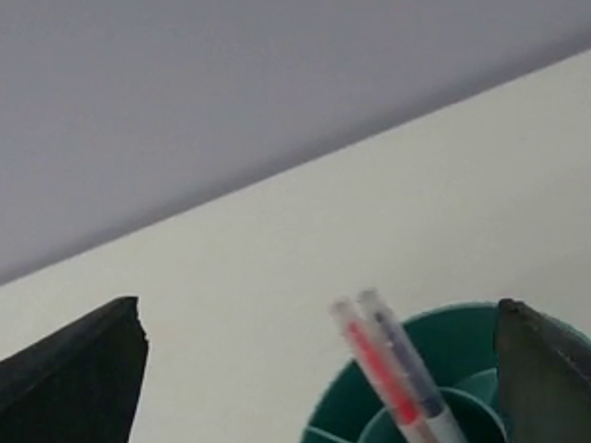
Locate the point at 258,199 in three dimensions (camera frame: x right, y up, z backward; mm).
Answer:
(-26, 16, -555)

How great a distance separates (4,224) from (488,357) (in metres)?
0.42

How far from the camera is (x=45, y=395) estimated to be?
104 millimetres

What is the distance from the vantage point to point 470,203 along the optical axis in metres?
0.45

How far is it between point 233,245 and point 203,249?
0.03m

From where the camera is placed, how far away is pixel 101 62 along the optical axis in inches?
18.43

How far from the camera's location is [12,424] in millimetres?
95

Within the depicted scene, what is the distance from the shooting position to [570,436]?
3.81 inches

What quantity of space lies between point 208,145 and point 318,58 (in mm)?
110

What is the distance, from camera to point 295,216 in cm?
52.6

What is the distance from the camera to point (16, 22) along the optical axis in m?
0.44

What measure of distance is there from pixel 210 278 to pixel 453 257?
0.18m

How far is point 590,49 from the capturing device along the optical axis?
0.46 metres

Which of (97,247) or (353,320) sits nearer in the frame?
(353,320)

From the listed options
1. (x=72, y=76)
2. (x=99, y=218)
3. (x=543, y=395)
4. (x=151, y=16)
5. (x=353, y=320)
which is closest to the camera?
(x=543, y=395)

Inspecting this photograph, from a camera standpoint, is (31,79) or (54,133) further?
(54,133)

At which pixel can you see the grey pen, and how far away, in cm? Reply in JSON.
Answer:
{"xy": [436, 420], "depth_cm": 26.3}

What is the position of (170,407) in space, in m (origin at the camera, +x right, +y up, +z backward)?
(-0.081, -0.122, -0.502)

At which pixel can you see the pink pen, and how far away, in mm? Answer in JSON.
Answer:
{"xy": [387, 368], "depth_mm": 261}
